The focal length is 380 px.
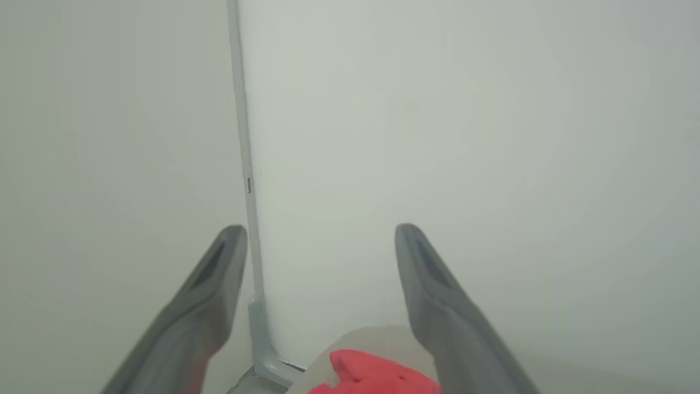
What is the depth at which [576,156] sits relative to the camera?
553 mm

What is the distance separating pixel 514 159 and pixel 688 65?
0.765 ft

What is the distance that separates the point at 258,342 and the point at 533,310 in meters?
0.643

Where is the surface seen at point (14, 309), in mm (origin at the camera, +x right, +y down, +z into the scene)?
(-429, 144, 445)

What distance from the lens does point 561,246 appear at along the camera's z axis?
23.14 inches

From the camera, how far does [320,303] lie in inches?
33.47

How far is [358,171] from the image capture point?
722mm

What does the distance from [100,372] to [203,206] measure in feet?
1.060

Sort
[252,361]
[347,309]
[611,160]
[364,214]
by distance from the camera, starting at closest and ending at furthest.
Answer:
[611,160] → [364,214] → [347,309] → [252,361]

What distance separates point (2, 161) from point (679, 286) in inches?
35.52

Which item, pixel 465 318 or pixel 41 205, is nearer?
pixel 465 318

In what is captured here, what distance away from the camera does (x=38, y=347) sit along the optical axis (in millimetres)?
473

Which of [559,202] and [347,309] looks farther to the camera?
[347,309]

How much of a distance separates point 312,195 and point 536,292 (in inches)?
17.63

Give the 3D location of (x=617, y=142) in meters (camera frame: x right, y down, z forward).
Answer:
(0.367, -0.075, 0.526)

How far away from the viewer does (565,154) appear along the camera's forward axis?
22.00 inches

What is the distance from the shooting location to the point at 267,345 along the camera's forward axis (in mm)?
945

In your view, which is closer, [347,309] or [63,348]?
[63,348]

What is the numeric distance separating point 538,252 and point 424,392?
38.0cm

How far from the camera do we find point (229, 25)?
0.726 metres

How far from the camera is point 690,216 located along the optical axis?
0.504 metres

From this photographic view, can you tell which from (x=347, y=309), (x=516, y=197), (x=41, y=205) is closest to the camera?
(x=41, y=205)

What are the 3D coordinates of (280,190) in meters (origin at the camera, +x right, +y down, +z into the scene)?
(-0.154, -0.014, 0.823)
